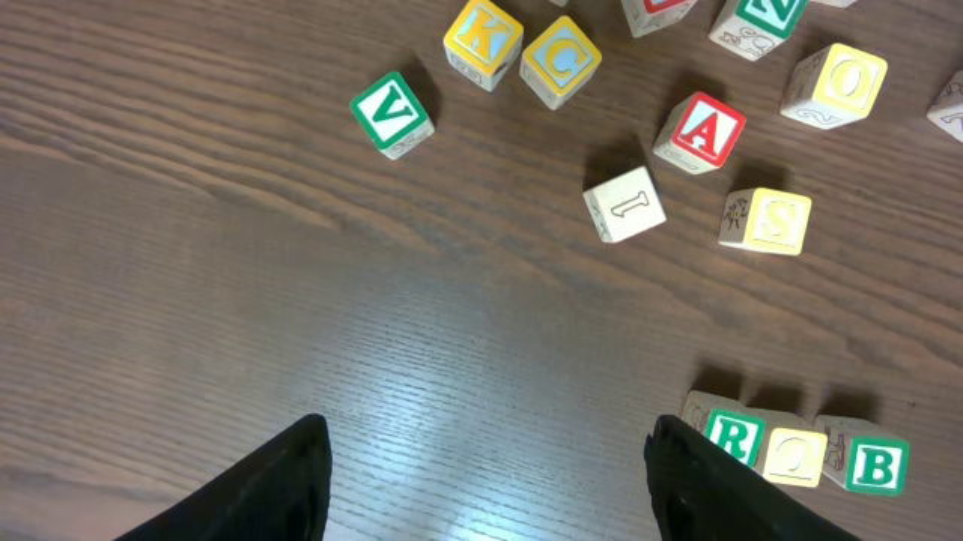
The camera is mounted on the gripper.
Between the cube @ 831,95 and the green-edged block @ 385,107, which sits farther from the robot's fingertips?
the cube
To get the pale block @ 623,203 over to the cube @ 831,95, would it have to go right or left in the image?
right
Does the pale block @ 623,203 need to move down or up in the image so that it reaches the cube @ 831,95?
up
